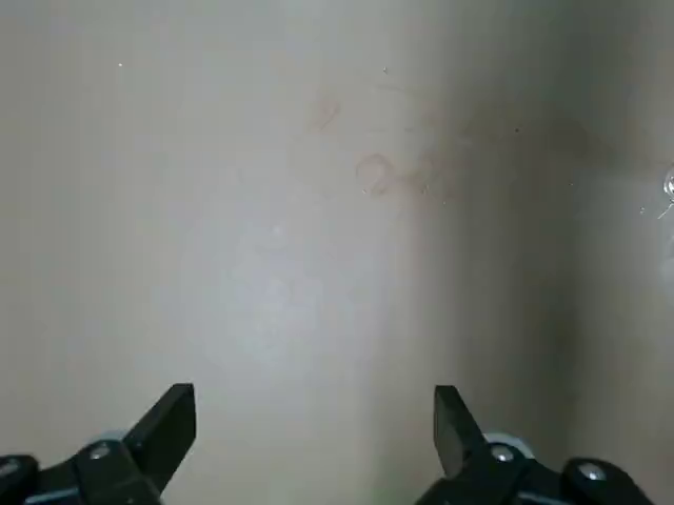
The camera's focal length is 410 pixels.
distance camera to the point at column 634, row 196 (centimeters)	55.4
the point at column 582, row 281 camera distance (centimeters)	57.7
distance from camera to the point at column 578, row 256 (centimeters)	57.1
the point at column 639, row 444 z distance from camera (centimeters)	61.2
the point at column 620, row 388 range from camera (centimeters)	59.9
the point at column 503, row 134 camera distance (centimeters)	55.0
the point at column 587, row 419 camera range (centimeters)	60.9
